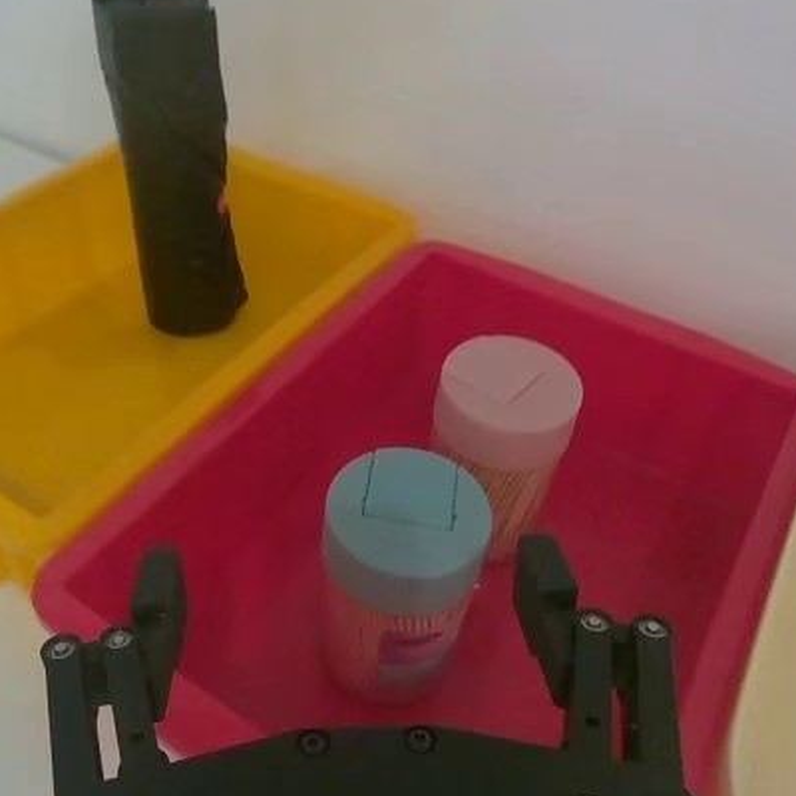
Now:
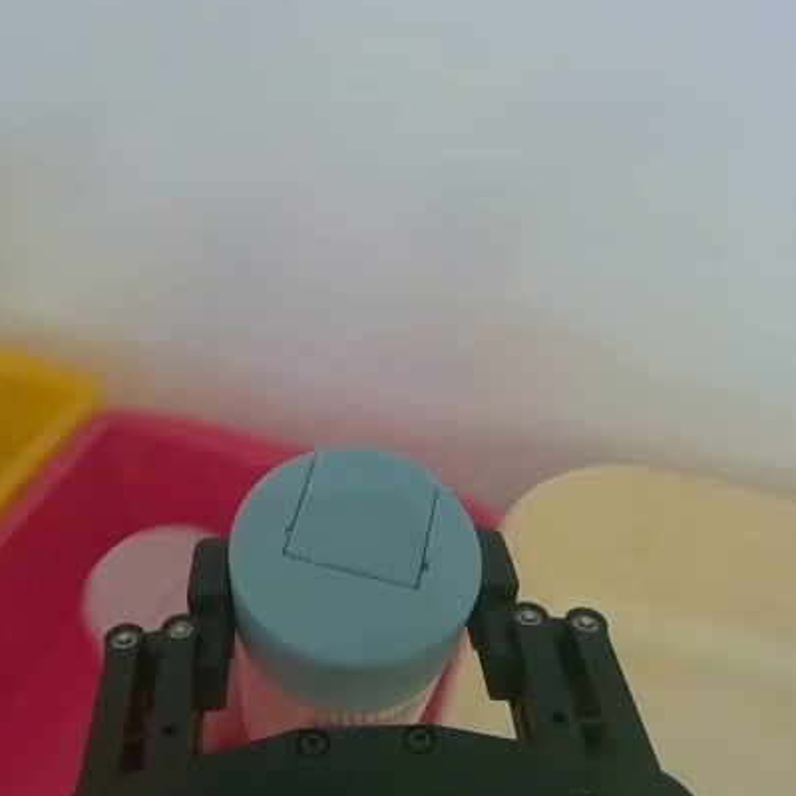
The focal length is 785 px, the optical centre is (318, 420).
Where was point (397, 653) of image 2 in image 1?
moved
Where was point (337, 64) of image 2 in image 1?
out of view
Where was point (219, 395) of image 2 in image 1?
[512, 255]
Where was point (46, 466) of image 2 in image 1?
[374, 278]
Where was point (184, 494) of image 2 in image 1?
[485, 332]
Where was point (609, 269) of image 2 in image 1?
out of view
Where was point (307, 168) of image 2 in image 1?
[696, 15]
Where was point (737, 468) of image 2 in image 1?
out of view
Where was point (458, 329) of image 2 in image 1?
out of view
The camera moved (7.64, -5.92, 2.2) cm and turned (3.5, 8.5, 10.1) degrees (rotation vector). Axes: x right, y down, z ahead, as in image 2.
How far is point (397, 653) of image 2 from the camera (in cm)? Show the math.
Same point in image 1: it moved, so can't triangulate
Depth by eye ≈ 14.4 cm
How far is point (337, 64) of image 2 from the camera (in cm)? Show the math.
Same point in image 1: out of view, so can't triangulate
Depth by eye ≈ 27.4 cm
